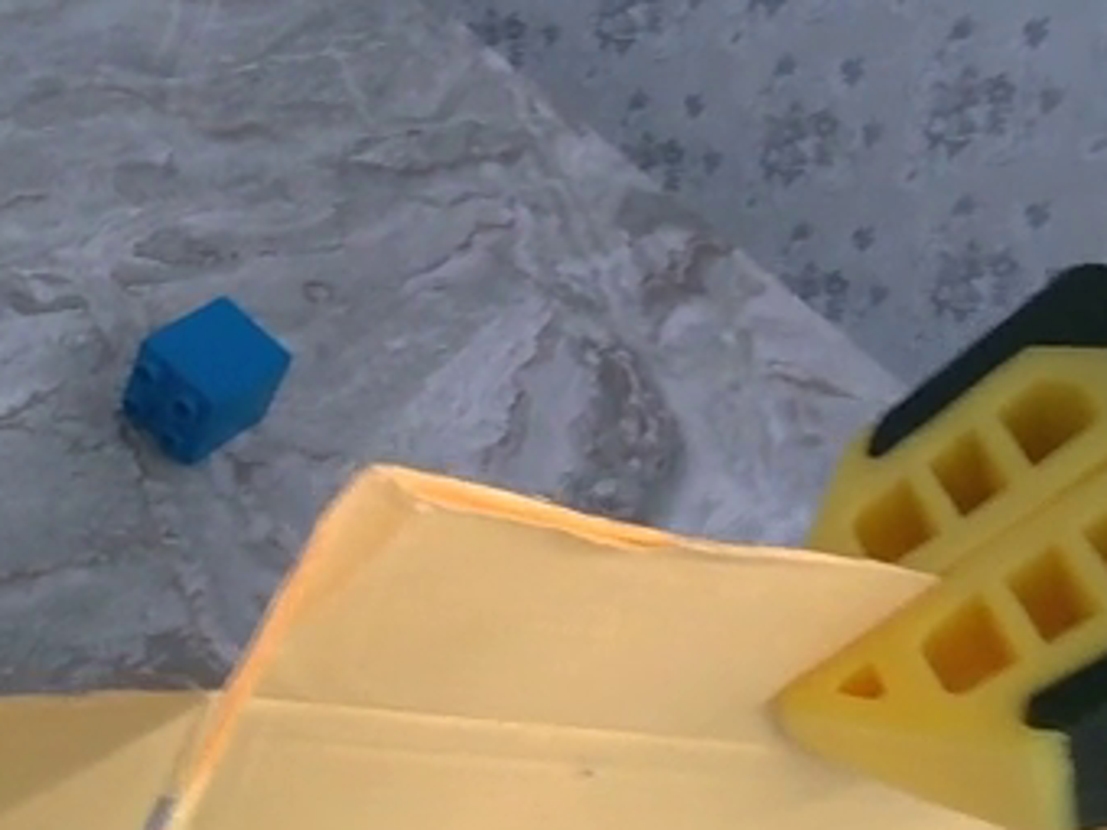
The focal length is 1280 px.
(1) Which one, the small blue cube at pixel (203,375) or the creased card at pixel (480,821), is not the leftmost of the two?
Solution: the creased card
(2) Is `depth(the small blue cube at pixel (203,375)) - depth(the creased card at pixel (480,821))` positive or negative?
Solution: positive
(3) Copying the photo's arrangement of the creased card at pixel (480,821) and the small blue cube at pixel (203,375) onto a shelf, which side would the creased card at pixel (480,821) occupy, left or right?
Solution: right
